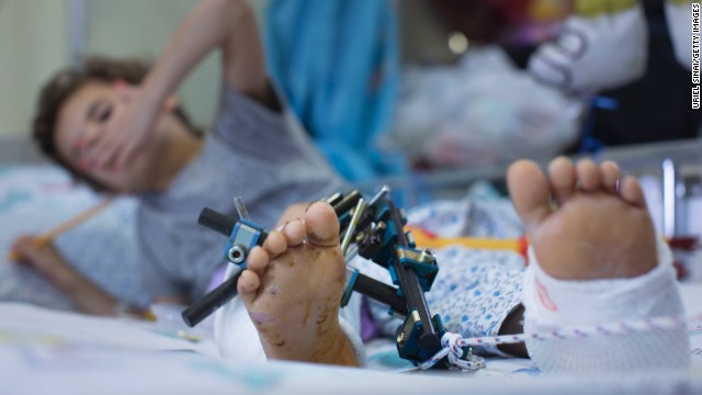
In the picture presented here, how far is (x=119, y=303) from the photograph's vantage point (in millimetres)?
1295

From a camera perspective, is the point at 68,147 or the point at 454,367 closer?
the point at 454,367

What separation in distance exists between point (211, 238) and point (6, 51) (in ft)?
2.69

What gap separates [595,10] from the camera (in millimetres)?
1092

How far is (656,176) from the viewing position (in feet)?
3.49

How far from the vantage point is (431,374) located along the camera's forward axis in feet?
1.44

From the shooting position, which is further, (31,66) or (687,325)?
(31,66)

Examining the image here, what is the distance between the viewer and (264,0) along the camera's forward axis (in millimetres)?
1530

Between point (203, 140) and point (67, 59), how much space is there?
60 cm

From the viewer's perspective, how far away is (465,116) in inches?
59.3

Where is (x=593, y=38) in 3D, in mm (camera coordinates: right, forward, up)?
(369, 1111, 240)

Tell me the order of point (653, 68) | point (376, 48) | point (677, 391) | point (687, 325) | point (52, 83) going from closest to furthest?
1. point (677, 391)
2. point (687, 325)
3. point (653, 68)
4. point (52, 83)
5. point (376, 48)

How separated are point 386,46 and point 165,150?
23.8 inches

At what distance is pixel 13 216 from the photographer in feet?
4.46

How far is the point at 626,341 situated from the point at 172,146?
0.91 m

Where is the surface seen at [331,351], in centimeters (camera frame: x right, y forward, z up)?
(-1, 49, -10)

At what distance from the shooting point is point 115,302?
1295 millimetres

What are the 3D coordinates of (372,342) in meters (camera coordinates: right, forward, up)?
(0.02, 0.70, -0.14)

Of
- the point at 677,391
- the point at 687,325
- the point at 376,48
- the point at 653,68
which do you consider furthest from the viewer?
the point at 376,48

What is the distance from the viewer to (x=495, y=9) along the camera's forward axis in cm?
174

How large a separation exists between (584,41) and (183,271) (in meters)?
0.72

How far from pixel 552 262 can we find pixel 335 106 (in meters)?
1.08

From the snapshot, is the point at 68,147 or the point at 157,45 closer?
the point at 68,147
